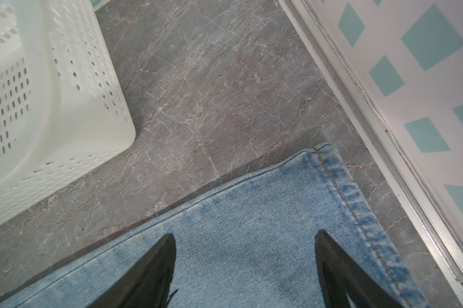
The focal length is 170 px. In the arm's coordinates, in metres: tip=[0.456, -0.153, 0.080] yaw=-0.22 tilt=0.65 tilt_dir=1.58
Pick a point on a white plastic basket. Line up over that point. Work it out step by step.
White plastic basket: pixel (59, 152)
Where the gripper would land: (257, 222)
Gap right in the picture ≈ -0.116 m
Gap up in the picture ≈ 0.051 m
Picture right, in the arm's axes = (cos(yaw), sin(yaw)) = (cos(-0.22), sin(-0.22)) = (0.976, -0.218)
Picture up, in the arm's axes = (-sin(yaw), cos(yaw)) = (0.218, 0.976)
Move = gap right × picture right + gap up × picture up = -0.116 × (0.976, -0.218) + 0.051 × (0.218, 0.976) = (-0.102, 0.075) m
Target = tip + move = (0.456, -0.153) + (-0.102, 0.075) = (0.354, -0.078) m
Length of the move = √((-0.102)² + 0.075²) = 0.127 m
Lined up before the move (within 0.02 m)? 0.127 ≥ 0.02, so no
